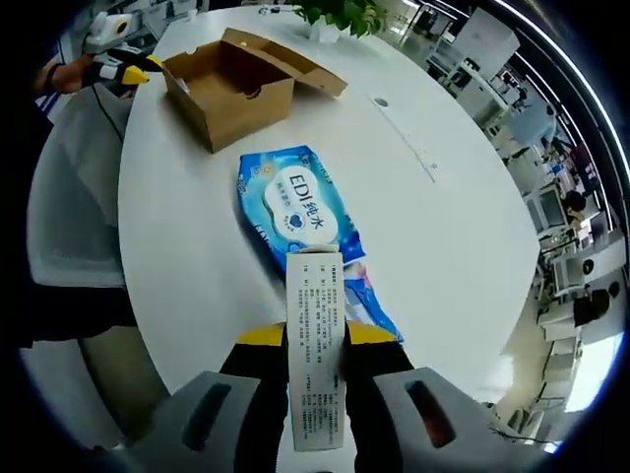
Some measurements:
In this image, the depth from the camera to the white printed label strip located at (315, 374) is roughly 8.4 cm.
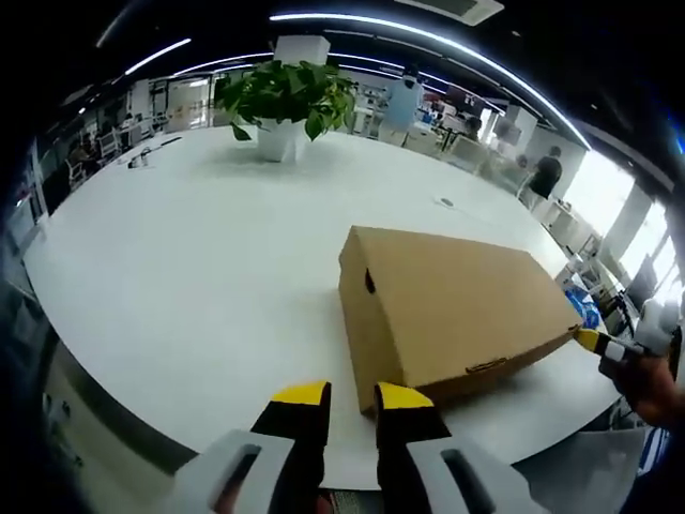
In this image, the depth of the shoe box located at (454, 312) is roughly 16.0 cm.
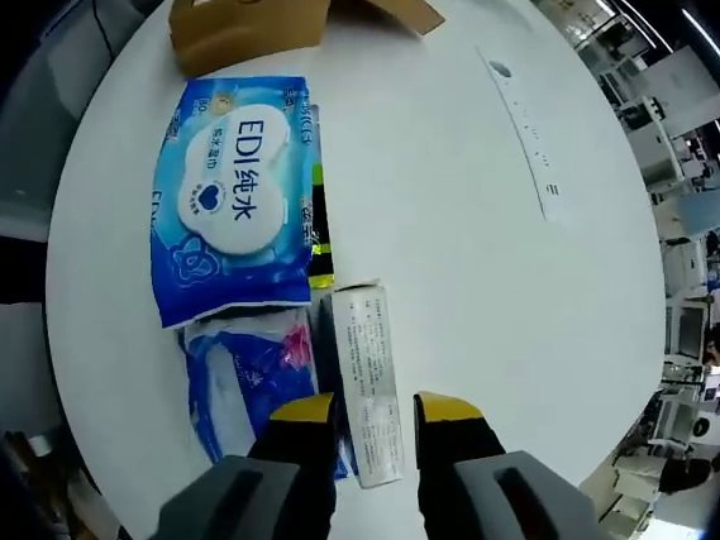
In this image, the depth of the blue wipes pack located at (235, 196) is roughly 14.8 cm.
